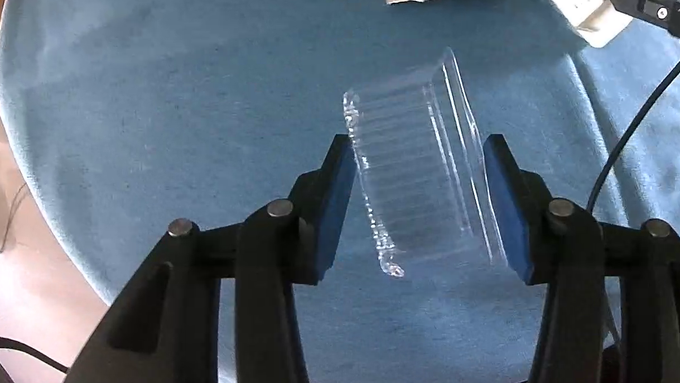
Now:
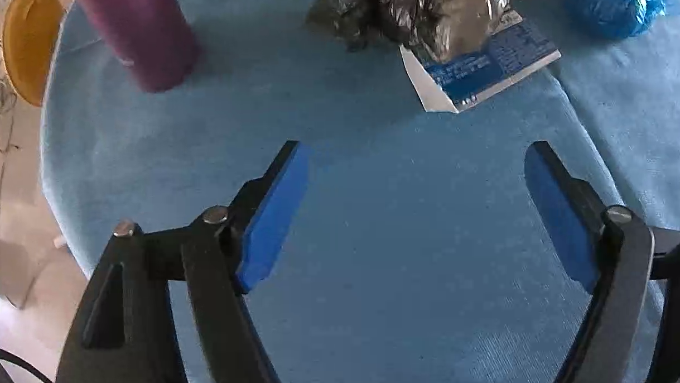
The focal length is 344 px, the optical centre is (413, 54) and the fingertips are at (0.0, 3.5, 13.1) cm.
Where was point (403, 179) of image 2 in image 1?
[354, 74]
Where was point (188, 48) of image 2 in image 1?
out of view
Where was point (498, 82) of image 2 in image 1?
out of view
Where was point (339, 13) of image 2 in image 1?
out of view
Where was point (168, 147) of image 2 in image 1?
[112, 40]
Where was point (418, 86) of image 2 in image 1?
out of view
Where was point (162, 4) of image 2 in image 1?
out of view
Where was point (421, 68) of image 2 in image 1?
out of view
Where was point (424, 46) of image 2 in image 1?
out of view
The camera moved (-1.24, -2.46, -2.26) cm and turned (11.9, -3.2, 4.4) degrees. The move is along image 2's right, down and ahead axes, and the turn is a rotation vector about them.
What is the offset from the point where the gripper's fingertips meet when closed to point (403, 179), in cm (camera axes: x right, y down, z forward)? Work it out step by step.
Match in image 1: (354, 74)
Lens distortion: too large to triangulate
Estimated depth ≈ 19.5 cm
Right of the camera ≈ -0.6 cm
Down from the camera ≈ 7.4 cm
Offset = (right, down, depth) − fingertips = (-0.6, 7.4, 19.5) − (0.0, 3.5, 13.1) = (-0.6, 3.9, 6.4) cm
Is that point where the fingertips would close? no
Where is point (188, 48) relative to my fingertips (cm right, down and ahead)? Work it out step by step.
Match in image 1: out of view, so can't triangulate
Estimated depth ≈ 22.1 cm
Right of the camera ≈ -17.2 cm
Down from the camera ≈ -0.5 cm
Offset = (right, down, depth) − fingertips = (-17.2, -0.5, 22.1) − (0.0, 3.5, 13.1) = (-17.2, -4.0, 9.0) cm
Is that point where the fingertips would close? no
